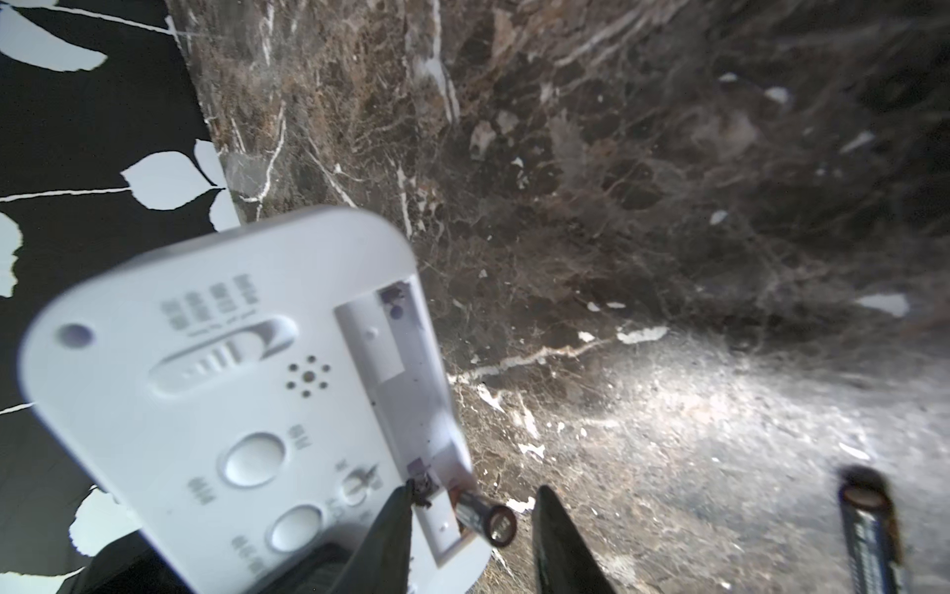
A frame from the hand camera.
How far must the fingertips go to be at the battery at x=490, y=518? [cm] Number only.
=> 1.3
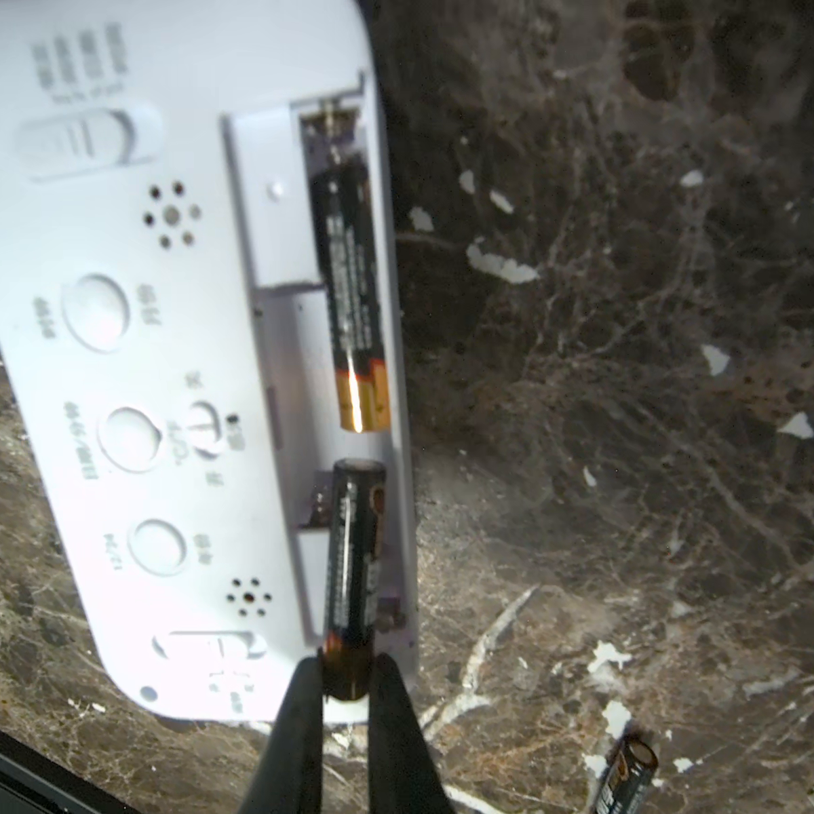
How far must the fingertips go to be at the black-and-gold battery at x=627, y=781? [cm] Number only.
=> 11.9
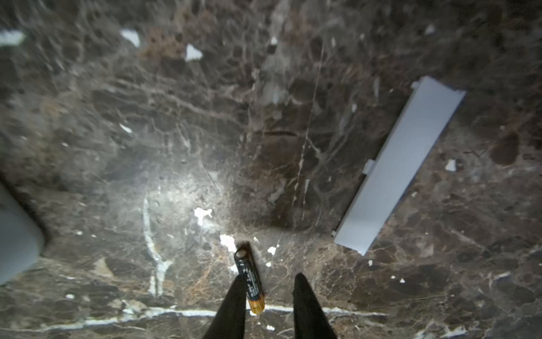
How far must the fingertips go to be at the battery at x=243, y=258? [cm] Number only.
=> 2.8
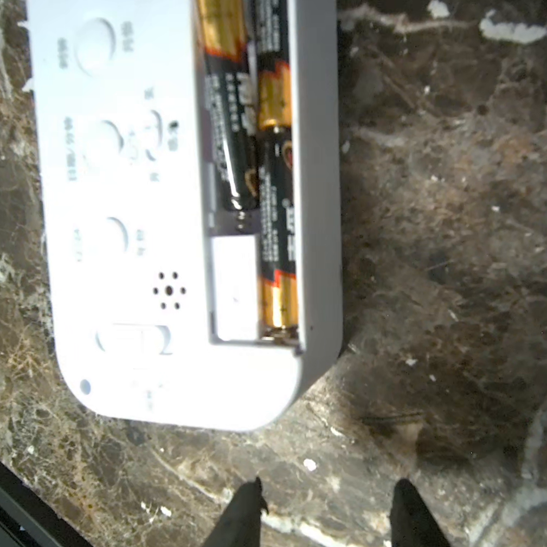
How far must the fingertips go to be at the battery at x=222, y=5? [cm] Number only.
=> 11.2
